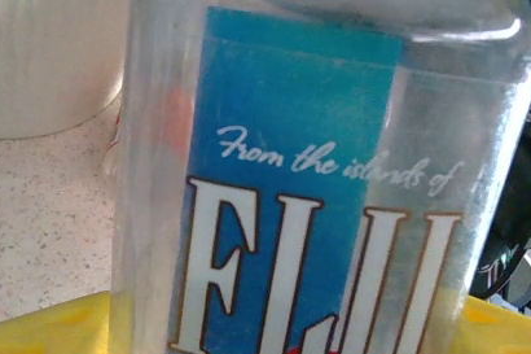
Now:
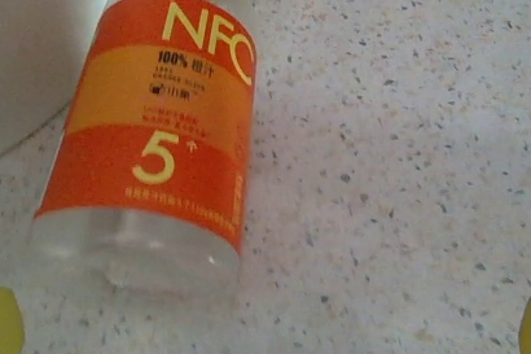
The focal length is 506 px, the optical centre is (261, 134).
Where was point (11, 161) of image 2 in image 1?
[70, 138]
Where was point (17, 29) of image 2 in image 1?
[106, 83]
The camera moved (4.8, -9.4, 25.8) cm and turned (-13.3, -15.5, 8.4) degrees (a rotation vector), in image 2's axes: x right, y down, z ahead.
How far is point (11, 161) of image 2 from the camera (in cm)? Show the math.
Same point in image 1: (70, 138)
Lens distortion: small
Corrected for the turn = (70, 138) rotated by (13.3, 15.5, -8.4) degrees = (207, 39)
Disparity in x = 207 - 11 = 196 px
Pixels from centre = 207 - 261 = -54 px
Depth = (focal length * move right - pixels from centre * move ahead) / disparity = (506 * 4.8 - (-54) * 25.8) / 196 = (2428.8 - (-1393.2)) / 196 = 3822 / 196 = 19.5 cm
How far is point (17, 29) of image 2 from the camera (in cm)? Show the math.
Same point in image 1: (106, 83)
Lens distortion: small
Corrected for the turn = (106, 83) rotated by (13.3, 15.5, -8.4) degrees = (229, -22)
Disparity in x = 229 - 17 = 212 px
Pixels from centre = 229 - 261 = -32 px
Depth = (focal length * move right - pixels from centre * move ahead) / disparity = (506 * 4.8 - (-32) * 25.8) / 212 = (2428.8 - (-825.6)) / 212 = 3254.4 / 212 = 15.4 cm
